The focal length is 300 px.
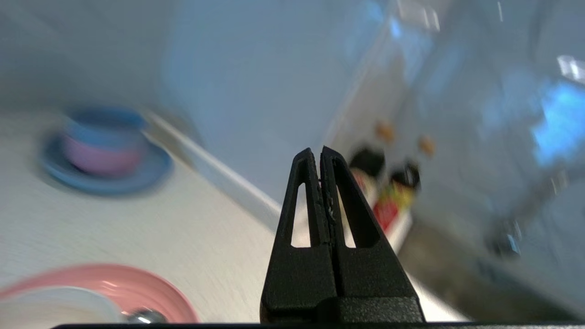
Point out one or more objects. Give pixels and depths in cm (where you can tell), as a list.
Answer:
- cream bowl [55,305]: 28.1 cm
- blue plate [151,171]
- pink plate [151,288]

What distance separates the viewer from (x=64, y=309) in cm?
28.2

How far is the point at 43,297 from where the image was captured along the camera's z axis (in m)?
0.279

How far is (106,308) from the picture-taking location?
294 mm

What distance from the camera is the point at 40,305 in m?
0.276

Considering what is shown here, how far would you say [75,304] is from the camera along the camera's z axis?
28.6 cm
